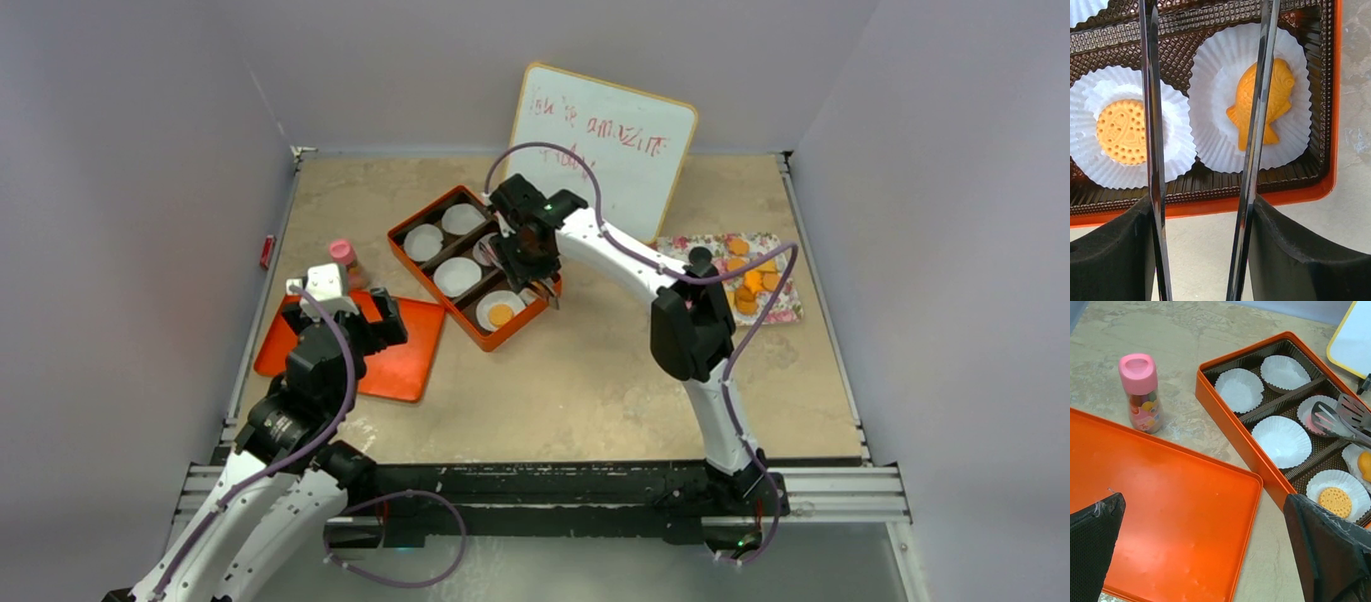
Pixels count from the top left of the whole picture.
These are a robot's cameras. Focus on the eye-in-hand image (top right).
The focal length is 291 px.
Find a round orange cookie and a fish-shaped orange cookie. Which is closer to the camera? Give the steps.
Round orange cookie: pixel (1124, 131), depth ≈ 20.3 cm
Fish-shaped orange cookie: pixel (1278, 97), depth ≈ 17.8 cm
Compare the depths: 17.8 < 20.3
Closer: fish-shaped orange cookie
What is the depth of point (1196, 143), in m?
0.192
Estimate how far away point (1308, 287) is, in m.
0.056
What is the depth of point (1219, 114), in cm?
19.2
